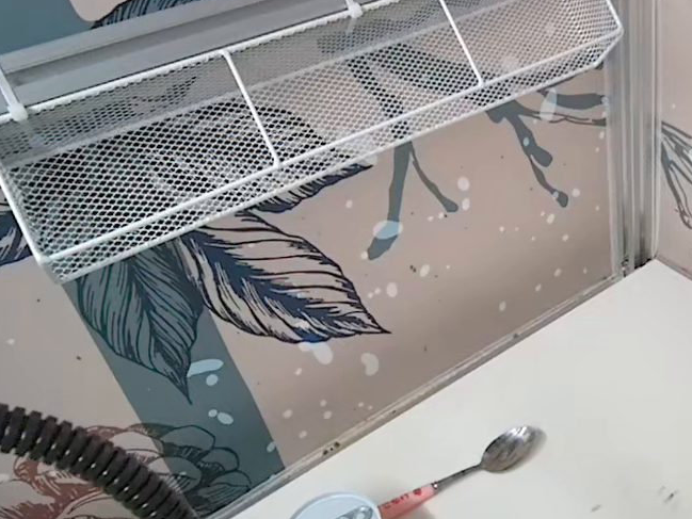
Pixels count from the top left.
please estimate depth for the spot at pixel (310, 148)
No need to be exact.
Looks like 55 cm.
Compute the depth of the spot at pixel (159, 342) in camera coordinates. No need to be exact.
I'd say 64 cm.
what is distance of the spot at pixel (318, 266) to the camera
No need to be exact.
About 67 cm.
